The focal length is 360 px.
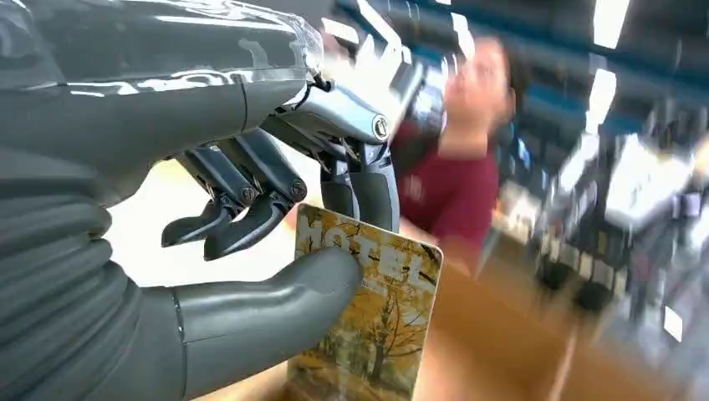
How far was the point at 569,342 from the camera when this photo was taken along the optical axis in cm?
21.2

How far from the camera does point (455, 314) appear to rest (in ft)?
0.81

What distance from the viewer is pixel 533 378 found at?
0.22m

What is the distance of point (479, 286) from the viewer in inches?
9.49

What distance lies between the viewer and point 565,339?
0.21m

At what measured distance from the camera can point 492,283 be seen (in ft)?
0.79

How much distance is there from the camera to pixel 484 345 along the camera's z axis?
236 mm
